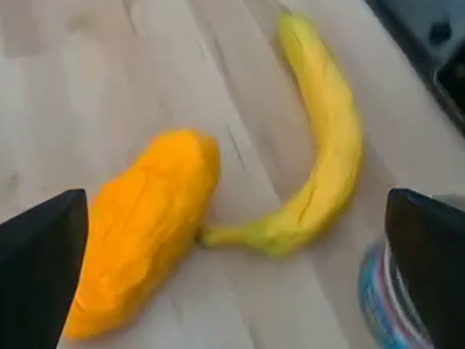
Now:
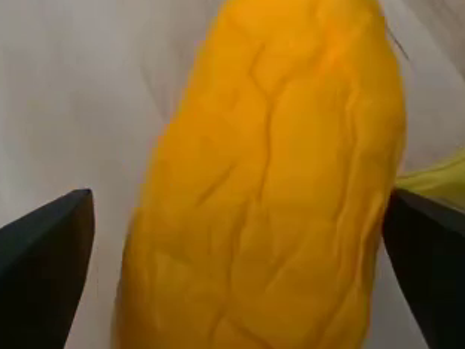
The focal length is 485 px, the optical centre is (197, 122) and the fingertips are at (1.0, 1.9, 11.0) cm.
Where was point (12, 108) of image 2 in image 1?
[38, 171]
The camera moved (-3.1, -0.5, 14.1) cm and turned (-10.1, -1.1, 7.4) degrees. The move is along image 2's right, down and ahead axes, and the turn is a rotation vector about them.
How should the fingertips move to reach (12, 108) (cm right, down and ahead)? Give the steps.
In image 1: (38, 171)
Lens distortion: small
Without the rotation = (38, 171) rotated by (10.1, 1.1, -7.4) degrees = (51, 105)
Disparity in x = 51 - 12 = 39 px
Pixels from centre = 51 - 197 = -146 px
Depth = (focal length · move right - pixels from centre · move ahead) / disparity = (485 · (-3.1) - (-146) · 14.1) / 39 = (-1503.5 - (-2058.6)) / 39 = 555.1 / 39 = 14.2 cm
Right of the camera = (x - centre x) · depth / focal length = (12 - 197) · 14.2 / 485 = -5.4 cm
Down from the camera = (y - centre y) · depth / focal length = (108 - 122) · 14.2 / 485 = -0.4 cm
Offset = (right, down, depth) - fingertips = (-5.4, -0.4, 14.2) - (1.0, 1.9, 11.0) = (-6.4, -2.3, 3.2) cm
If I closed now, would that point be between the fingertips? no
